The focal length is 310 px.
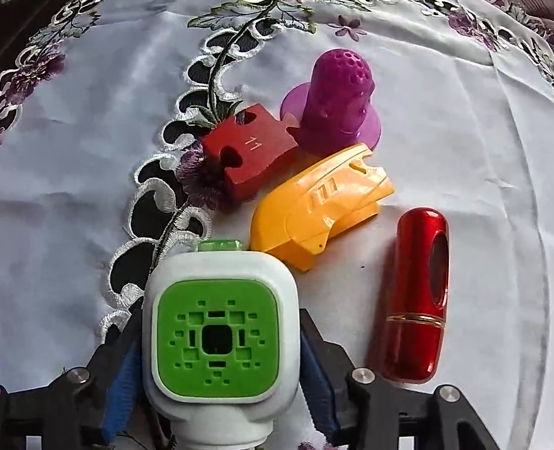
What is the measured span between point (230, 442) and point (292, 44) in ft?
0.710

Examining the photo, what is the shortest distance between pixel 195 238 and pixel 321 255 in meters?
0.057

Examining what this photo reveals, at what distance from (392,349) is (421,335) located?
0.041 feet

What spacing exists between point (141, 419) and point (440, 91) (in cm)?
25.4

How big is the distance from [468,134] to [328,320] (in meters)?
0.150

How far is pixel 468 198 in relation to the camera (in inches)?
6.01

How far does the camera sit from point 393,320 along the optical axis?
11.3 centimetres

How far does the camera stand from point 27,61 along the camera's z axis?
6.95 inches

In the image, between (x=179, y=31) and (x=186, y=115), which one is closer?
(x=186, y=115)

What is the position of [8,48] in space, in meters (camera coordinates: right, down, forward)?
(-0.263, -0.191, 0.190)

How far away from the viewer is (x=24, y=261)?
121 millimetres

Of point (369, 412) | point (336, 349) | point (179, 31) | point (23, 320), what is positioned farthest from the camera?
point (179, 31)

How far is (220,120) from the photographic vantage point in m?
0.159

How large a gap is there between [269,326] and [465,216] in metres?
0.129

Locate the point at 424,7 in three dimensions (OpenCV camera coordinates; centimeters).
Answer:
(15.4, -20.5, 22.0)

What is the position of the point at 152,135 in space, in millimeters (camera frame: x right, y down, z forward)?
(-66, -49, 153)

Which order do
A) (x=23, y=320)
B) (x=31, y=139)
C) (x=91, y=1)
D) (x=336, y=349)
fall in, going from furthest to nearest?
(x=91, y=1)
(x=31, y=139)
(x=23, y=320)
(x=336, y=349)

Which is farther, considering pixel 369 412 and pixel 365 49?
pixel 365 49

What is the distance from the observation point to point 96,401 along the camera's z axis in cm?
5.7

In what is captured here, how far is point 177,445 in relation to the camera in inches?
3.90

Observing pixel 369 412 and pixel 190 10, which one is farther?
pixel 190 10

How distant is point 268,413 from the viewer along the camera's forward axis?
7.5 cm

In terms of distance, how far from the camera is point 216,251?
0.299ft
